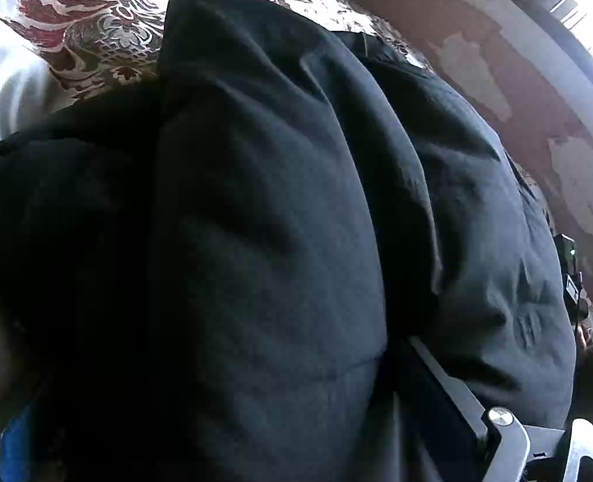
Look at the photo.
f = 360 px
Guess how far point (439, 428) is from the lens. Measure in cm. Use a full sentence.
The depth of point (439, 428) is 8.0 cm.
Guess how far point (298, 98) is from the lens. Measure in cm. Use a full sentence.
The depth of point (298, 98) is 9.4 cm.
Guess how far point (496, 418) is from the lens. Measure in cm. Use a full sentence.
The depth of point (496, 418) is 6.8 cm.
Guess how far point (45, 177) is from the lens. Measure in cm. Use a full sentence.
The depth of point (45, 177) is 8.0 cm.
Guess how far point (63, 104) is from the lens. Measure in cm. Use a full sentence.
The depth of point (63, 104) is 12.8 cm.
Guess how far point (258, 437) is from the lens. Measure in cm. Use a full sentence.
The depth of point (258, 437) is 6.7 cm.
